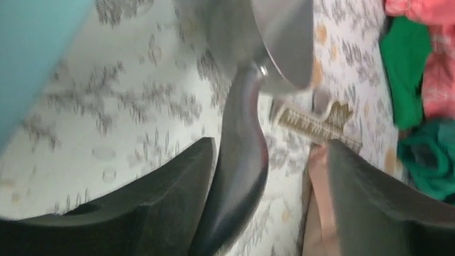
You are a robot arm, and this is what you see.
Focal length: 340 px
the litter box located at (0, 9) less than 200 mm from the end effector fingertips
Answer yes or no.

Yes.

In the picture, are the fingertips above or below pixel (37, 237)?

Above.

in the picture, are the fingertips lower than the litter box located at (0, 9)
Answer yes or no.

Yes.

